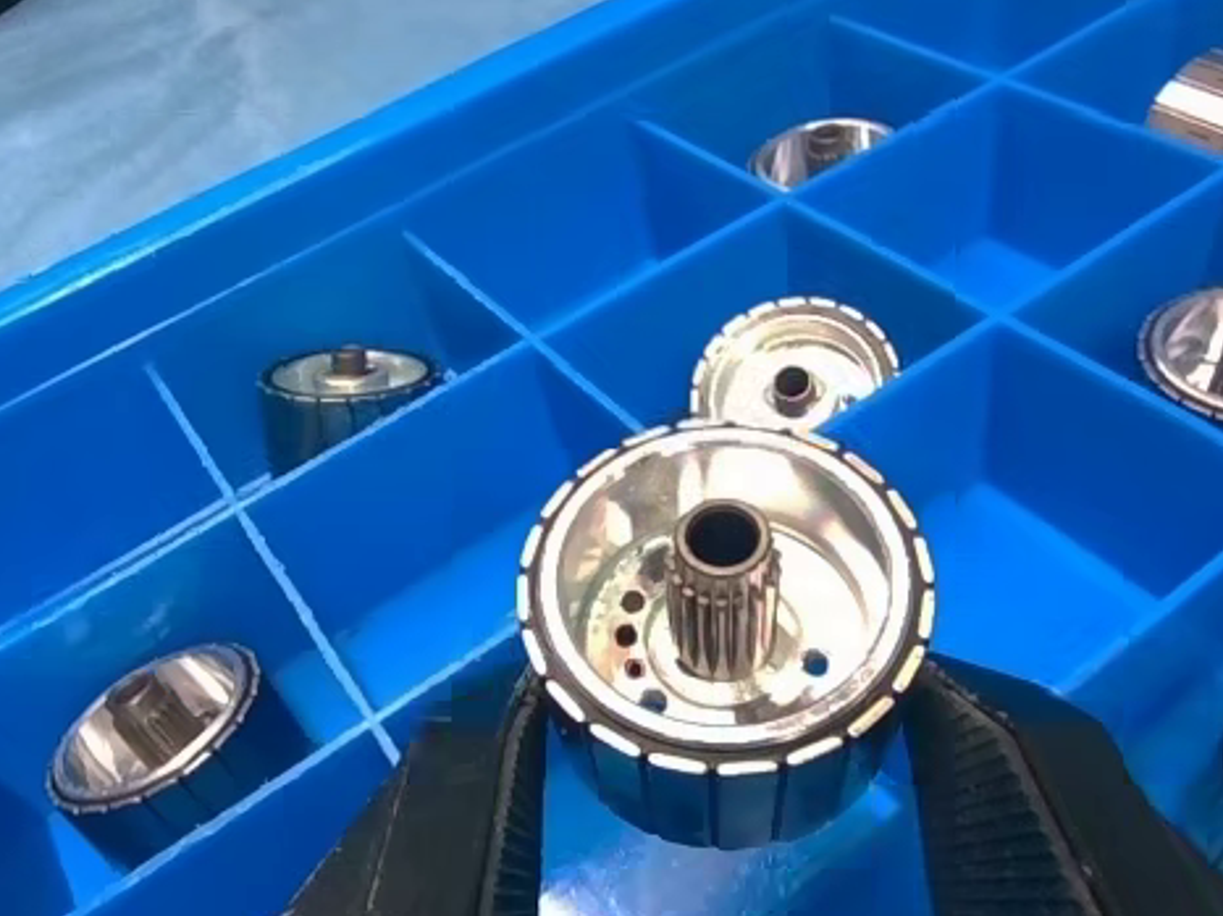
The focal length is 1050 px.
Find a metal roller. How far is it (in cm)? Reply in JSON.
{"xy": [723, 636], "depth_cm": 9.0}
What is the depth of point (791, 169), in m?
0.220
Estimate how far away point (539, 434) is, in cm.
18.8
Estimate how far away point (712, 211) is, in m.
0.212
